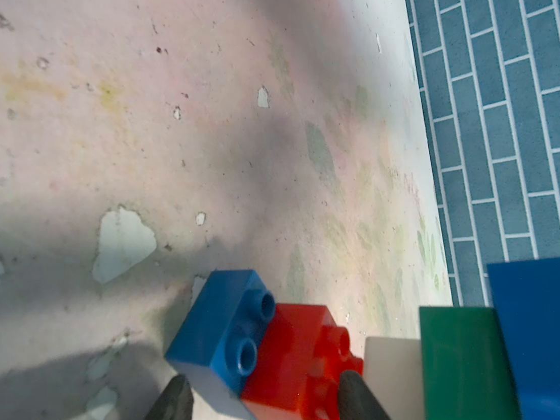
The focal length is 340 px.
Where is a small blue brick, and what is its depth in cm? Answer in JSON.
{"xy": [212, 353], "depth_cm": 9.3}
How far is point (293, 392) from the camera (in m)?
0.09
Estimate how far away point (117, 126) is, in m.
0.10
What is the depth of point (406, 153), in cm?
43.1
